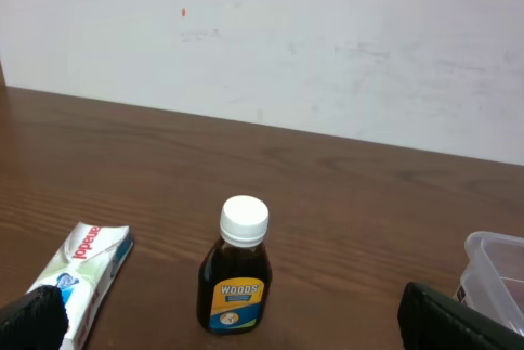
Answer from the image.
Question: With the bottle as the reference, is the container @ (514, 280) to its left or right in the image?
Answer: right

Question: Is the container @ (514, 280) to the right of the white toothpaste box @ (83, 267) or to the left of it, in the image?
Answer: right

Question: So in this frame, is the gripper off to the right or the left of the white cap @ (245, 209)?
Answer: left

Question: Would the fingertips undershoot the white cap @ (245, 209) if the gripper advanced 5 cm?
Answer: yes

Question: If the robot picked up the white cap @ (245, 209), which way would it have to carry it in the image to reach the container @ (514, 280), down or up?
Answer: down

